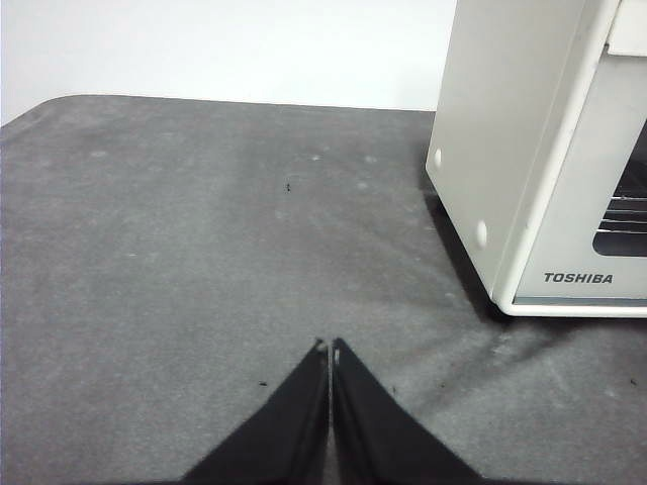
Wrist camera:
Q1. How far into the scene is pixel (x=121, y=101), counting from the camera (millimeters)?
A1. 644 mm

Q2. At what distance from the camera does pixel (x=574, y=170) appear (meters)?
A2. 0.224 m

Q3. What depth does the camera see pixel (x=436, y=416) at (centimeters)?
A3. 24.3 cm

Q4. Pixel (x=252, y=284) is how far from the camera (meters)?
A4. 0.325 m

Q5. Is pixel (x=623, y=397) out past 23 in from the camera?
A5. nope

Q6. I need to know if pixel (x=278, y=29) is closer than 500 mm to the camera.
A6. nope

